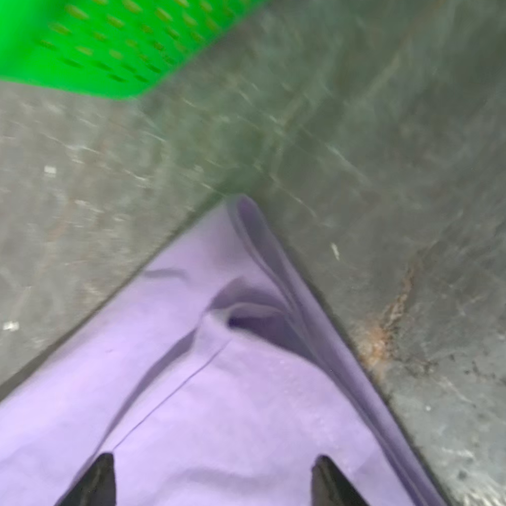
**Question:** In the picture, does the basket at column 90, row 30 sit to the left or to the right of the jaws of the gripper?
**Answer:** left

**Question:** Would a robot that picked up the lavender fabric at column 209, row 378 and carried it to the basket at column 90, row 30 need to move it farther from the camera or closer to the camera?
**Answer:** closer

**Question:** Someone wants to drag the basket at column 90, row 30 to the lavender fabric at column 209, row 378. Do they drag it right or left in the picture?
**Answer:** right

**Question:** Starting at the lavender fabric at column 209, row 378 in the picture, would you move down or up to reach the basket at column 90, row 30?
**Answer:** up

